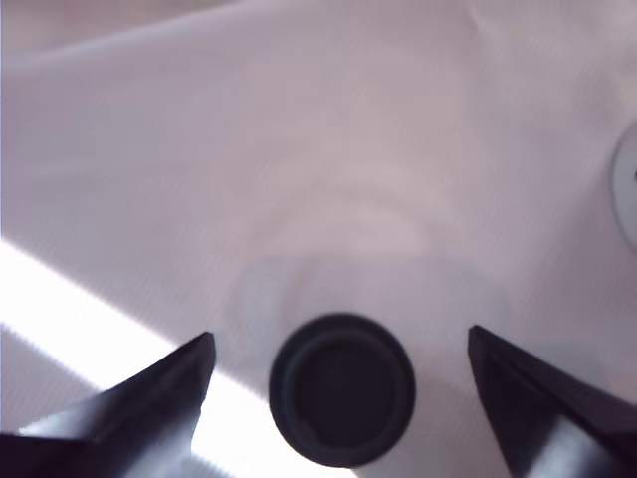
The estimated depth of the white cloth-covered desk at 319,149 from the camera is 15 cm.
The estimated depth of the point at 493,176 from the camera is 16 cm.
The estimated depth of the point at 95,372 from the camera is 14 cm.
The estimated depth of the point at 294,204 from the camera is 15 cm.
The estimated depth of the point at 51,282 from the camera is 14 cm.
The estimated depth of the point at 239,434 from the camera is 15 cm.
